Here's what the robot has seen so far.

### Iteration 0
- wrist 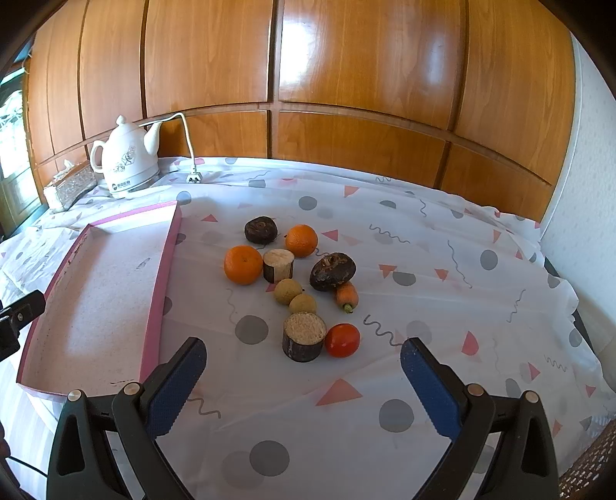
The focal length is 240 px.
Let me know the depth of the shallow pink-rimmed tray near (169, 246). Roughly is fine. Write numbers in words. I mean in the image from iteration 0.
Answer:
Twenty-five centimetres.

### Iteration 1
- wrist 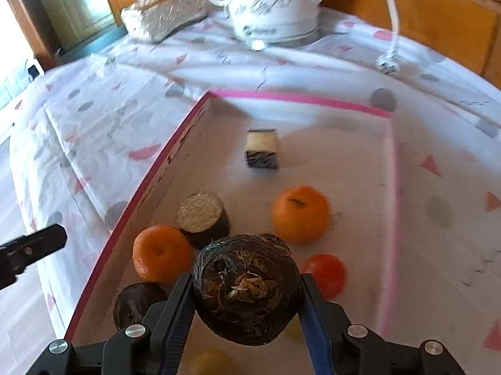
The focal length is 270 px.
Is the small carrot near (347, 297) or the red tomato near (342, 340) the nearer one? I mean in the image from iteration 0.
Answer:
The red tomato.
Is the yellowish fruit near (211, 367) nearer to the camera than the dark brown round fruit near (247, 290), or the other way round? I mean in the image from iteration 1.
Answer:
The dark brown round fruit.
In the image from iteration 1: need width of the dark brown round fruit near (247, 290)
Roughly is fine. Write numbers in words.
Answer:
Four centimetres.
